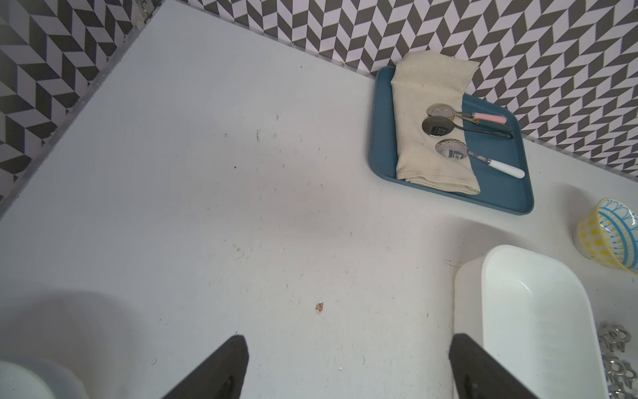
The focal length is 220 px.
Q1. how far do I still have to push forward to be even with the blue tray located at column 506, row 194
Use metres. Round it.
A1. 0.30m

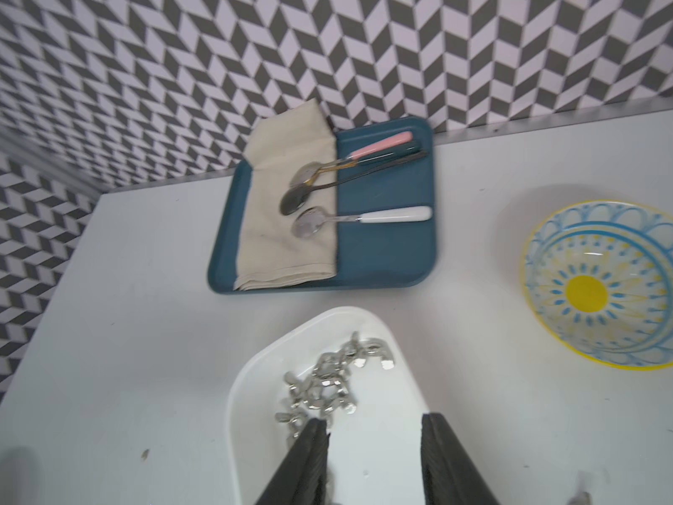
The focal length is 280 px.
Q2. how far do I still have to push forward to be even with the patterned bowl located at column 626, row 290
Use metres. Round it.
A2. 0.14m

